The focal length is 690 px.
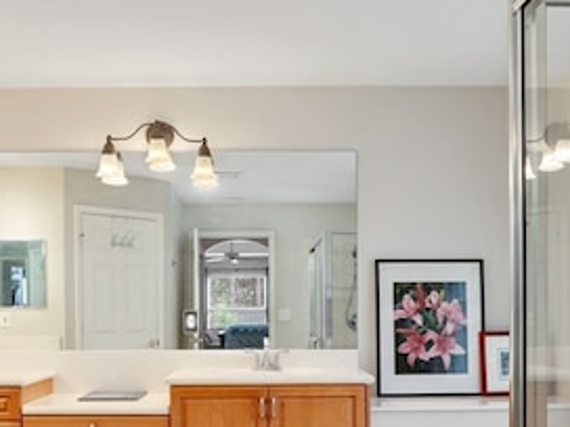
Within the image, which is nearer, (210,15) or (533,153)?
(533,153)

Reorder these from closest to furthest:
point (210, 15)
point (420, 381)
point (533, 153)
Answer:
point (533, 153) < point (210, 15) < point (420, 381)

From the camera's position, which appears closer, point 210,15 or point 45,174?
point 210,15

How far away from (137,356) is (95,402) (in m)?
0.43

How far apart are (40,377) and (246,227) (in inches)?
51.7

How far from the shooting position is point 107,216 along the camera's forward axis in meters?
3.64

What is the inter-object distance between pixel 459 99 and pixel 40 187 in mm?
2270

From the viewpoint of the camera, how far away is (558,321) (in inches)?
56.3

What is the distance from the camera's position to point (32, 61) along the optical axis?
3222 millimetres

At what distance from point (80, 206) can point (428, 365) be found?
6.63 feet

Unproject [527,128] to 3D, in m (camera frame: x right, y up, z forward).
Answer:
(0.56, 0.19, 1.64)

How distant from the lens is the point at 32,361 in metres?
3.54

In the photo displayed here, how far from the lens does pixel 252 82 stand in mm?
3606

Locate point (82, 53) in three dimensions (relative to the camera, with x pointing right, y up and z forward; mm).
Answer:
(-918, 712, 3140)

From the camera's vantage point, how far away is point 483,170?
3.70m

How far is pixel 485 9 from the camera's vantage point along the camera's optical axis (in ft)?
9.18

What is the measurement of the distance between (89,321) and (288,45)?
68.7 inches

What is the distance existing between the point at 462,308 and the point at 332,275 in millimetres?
698

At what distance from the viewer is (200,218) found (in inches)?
146

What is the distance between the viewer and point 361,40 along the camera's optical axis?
3076 millimetres

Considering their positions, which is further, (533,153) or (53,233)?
(53,233)

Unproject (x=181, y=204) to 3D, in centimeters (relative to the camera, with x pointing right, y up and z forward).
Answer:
(-57, 4, 370)

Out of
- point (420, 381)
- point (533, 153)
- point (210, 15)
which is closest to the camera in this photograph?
point (533, 153)
